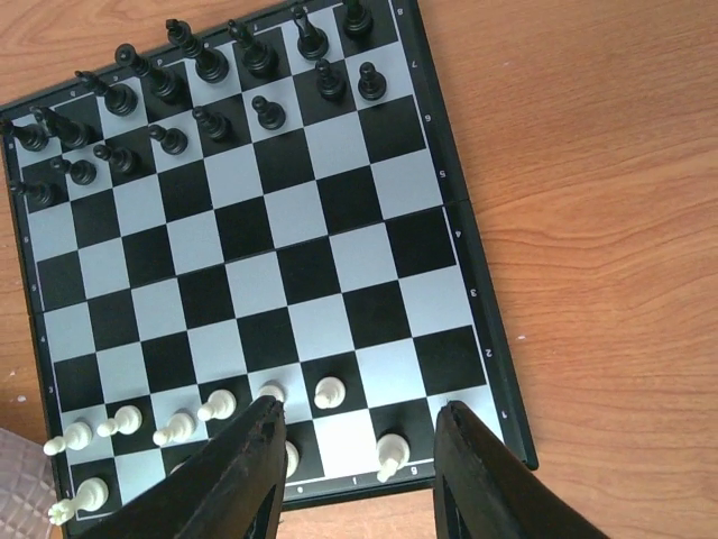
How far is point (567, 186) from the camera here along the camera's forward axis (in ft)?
0.778

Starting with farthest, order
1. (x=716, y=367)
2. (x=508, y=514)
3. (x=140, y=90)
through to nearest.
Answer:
(x=140, y=90) > (x=716, y=367) > (x=508, y=514)

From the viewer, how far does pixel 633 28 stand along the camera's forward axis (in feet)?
0.771

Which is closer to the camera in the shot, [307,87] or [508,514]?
[508,514]

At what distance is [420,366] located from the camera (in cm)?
23.0

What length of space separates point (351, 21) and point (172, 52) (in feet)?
0.375

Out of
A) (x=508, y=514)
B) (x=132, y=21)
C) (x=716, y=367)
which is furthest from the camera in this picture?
(x=132, y=21)

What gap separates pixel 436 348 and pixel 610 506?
0.400 feet

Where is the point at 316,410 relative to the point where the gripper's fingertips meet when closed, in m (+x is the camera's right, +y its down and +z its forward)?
(-0.024, 0.045, 0.143)

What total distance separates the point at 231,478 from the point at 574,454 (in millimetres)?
225

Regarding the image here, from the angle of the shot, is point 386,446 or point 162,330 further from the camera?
point 162,330

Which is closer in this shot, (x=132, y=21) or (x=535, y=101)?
(x=535, y=101)

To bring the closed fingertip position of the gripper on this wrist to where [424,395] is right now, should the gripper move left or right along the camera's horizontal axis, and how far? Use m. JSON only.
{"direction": "right", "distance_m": 0.033}

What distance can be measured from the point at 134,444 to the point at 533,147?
286 millimetres

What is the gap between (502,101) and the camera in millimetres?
246

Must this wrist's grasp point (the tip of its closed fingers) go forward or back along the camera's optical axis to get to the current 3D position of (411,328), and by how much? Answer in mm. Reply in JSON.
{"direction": "forward", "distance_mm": 136}

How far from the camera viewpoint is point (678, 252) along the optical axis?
22.6 cm

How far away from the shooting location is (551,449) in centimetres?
23.2

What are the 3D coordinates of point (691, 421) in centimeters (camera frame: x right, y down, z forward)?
(16.9, 7.8, 22.1)

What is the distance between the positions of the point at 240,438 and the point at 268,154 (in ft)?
0.677

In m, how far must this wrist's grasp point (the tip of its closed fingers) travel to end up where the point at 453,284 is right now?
0.144

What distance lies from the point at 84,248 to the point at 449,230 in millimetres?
221

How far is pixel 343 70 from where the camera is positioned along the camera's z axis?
0.807ft

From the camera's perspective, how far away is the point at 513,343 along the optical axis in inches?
9.38

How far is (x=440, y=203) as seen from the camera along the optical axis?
23.3 cm

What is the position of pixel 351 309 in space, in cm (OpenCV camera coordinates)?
(-0.4, 2.3, 23.8)

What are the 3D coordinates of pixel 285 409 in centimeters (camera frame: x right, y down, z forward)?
(-4.0, 7.8, 24.1)
